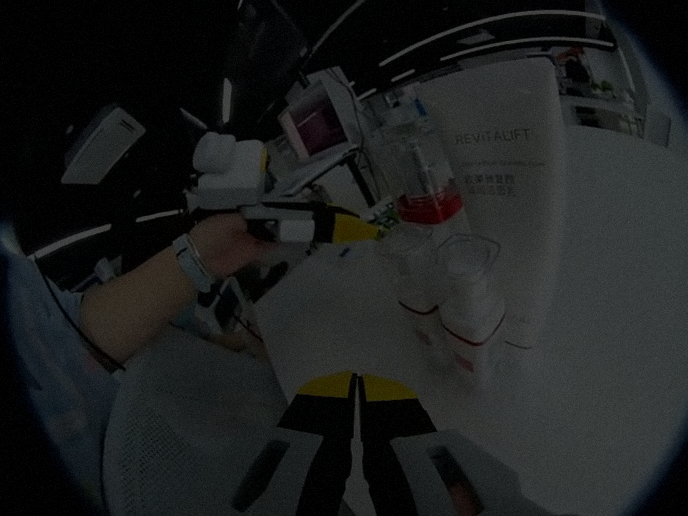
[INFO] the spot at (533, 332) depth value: 103 millimetres
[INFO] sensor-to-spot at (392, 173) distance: 121 millimetres
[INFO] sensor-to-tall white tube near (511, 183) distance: 69 millimetres
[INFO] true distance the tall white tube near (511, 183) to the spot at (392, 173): 69 millimetres
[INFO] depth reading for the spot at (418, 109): 2308 millimetres
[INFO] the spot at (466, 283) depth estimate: 80 millimetres
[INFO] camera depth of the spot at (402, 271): 119 millimetres
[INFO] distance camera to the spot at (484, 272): 76 millimetres
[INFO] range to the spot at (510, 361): 139 millimetres
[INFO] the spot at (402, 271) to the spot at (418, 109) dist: 3094 millimetres
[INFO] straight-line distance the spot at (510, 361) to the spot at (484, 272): 119 millimetres
